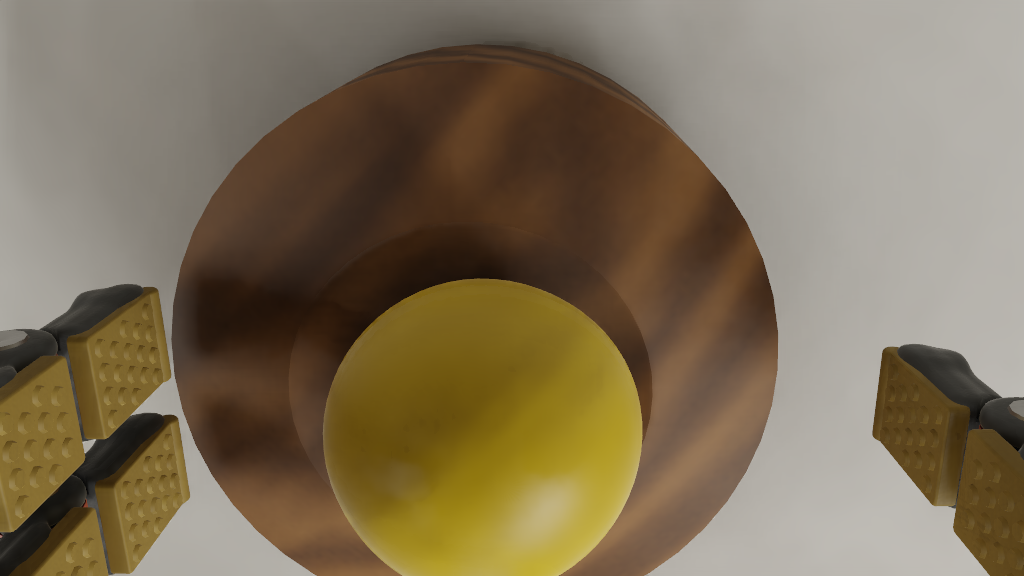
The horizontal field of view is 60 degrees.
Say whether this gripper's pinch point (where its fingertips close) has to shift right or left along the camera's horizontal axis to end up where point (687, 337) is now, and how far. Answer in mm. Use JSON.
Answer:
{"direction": "right", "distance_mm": 31}

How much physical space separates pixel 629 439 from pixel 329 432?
0.04 meters

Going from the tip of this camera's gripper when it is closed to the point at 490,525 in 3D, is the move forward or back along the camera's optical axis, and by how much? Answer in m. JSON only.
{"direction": "back", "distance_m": 0.051}

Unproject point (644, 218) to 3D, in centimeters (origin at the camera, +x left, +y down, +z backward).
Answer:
(-2.4, -1.2, -15.8)

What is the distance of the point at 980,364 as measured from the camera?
0.726ft

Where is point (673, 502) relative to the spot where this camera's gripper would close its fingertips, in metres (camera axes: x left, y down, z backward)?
(-0.031, 0.024, -0.011)

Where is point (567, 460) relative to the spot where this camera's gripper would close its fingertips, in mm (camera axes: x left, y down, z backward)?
(-6, 4, 49)

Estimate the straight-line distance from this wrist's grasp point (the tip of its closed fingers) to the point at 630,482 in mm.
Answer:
41

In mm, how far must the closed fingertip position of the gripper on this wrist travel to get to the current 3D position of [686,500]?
43

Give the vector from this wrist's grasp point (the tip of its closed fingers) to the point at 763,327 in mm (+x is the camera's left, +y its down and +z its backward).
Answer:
(-46, -12, -2)

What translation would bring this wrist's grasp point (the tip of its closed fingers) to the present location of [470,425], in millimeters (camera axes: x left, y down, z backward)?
(7, -1, 51)

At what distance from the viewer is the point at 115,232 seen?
0.703ft

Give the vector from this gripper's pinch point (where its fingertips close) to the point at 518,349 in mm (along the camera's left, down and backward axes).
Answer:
(1, -11, 46)

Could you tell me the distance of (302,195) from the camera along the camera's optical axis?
15.9 centimetres

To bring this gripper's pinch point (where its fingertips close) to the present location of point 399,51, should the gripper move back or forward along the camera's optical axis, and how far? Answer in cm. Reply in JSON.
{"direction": "forward", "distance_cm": 3.1}

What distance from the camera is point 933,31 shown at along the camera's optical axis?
0.20 m

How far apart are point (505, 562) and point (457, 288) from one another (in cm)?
4.0

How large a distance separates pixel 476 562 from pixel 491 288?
0.129 ft

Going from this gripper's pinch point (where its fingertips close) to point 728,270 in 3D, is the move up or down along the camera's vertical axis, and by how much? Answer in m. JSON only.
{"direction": "up", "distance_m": 0.023}

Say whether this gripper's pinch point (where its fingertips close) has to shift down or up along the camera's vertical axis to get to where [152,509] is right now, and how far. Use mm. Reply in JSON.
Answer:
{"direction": "down", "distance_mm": 20}
